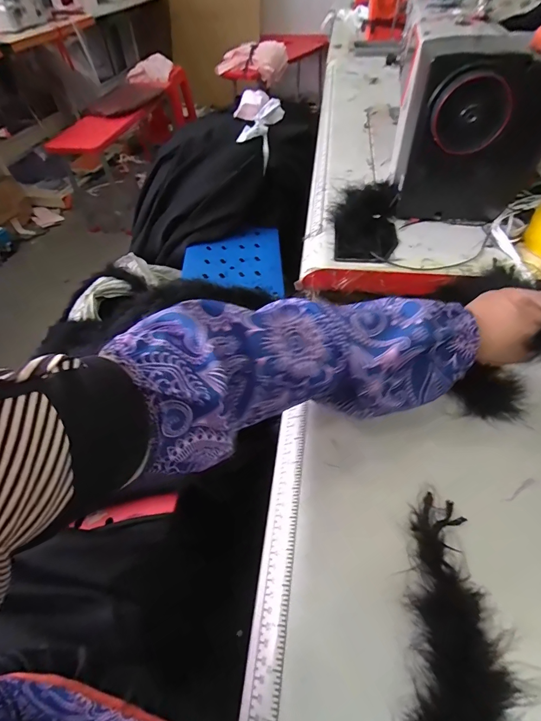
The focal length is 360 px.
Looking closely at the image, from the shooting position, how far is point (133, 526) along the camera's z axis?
1.954 ft

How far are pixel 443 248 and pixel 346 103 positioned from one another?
666 millimetres

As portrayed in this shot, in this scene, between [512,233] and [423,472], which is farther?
[512,233]

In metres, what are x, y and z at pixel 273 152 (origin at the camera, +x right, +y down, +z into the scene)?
(0.008, -0.620, 1.063)

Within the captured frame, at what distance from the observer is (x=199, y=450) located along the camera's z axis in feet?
0.799

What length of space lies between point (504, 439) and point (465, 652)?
7.17 inches

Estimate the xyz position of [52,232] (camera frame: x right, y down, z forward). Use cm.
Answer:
(-121.7, -71.8, 202.2)

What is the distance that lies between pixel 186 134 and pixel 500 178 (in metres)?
0.904

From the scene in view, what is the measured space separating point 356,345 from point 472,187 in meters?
0.417

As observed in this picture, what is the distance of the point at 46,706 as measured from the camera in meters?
0.343

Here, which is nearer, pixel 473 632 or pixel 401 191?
pixel 473 632

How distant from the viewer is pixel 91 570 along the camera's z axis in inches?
20.89

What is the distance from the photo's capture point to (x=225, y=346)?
254mm

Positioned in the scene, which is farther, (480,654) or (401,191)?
(401,191)

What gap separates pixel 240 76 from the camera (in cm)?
232.8

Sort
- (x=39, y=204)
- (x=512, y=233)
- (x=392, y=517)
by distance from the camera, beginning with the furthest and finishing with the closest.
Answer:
(x=39, y=204) > (x=512, y=233) > (x=392, y=517)

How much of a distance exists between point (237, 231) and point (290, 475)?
3.124 feet

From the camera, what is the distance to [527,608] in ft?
0.876

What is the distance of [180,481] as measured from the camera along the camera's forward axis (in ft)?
2.059

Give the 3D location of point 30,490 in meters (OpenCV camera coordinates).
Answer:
(-0.103, 0.056, 0.158)

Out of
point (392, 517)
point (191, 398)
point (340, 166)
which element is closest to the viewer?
point (191, 398)

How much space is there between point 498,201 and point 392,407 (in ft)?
1.443

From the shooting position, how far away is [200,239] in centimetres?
109.4
